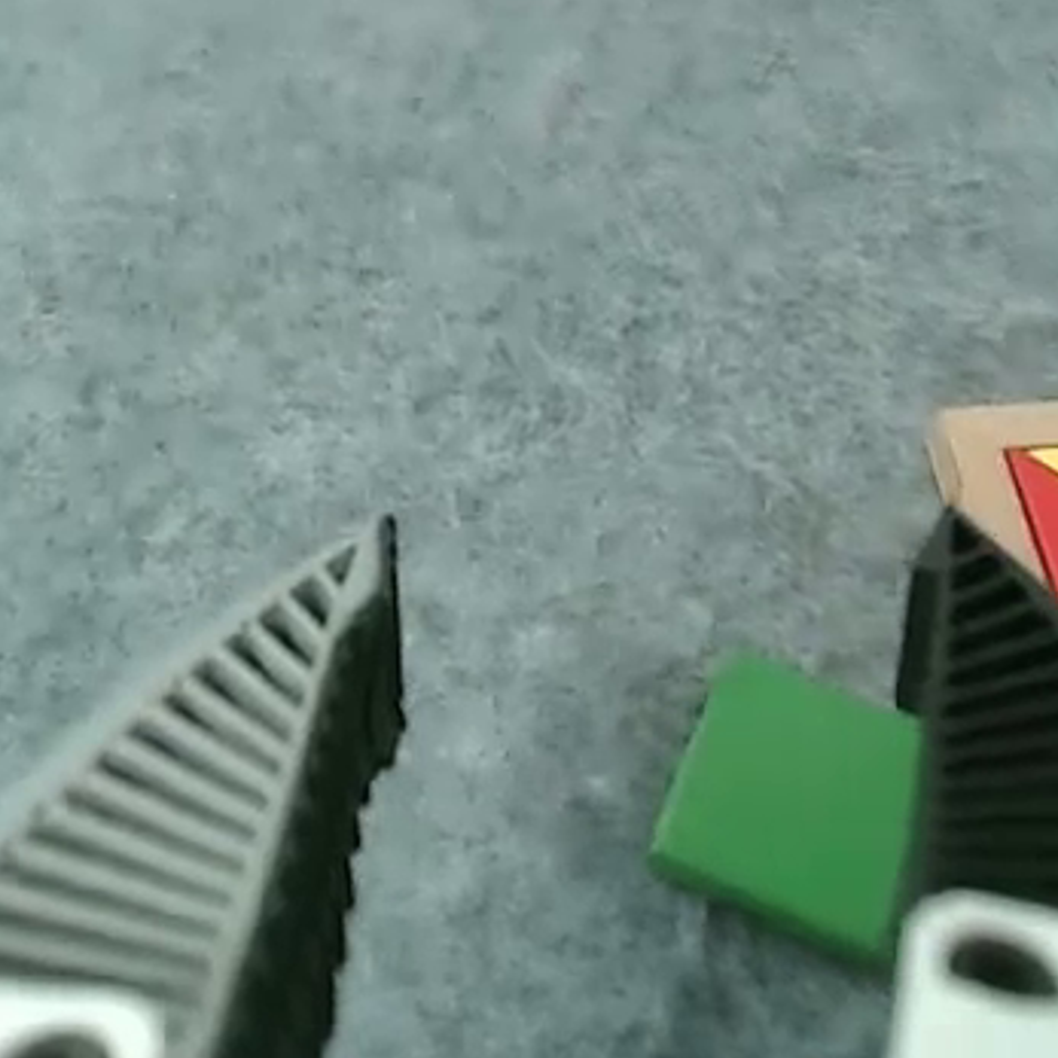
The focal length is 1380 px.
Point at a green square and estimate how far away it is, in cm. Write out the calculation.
Position in the image: (797, 809)
Edges: (760, 918), (850, 694)
Span in pixels = √((850 - 760)² + (918 - 694)²) = 241 px
Real span ≈ 3.3 cm
Depth = focal length × real span / span in pixels = 1380 × 3.3 / 241 = 18.9 cm
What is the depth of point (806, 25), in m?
0.273
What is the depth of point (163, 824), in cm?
8.7
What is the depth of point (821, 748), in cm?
19.1
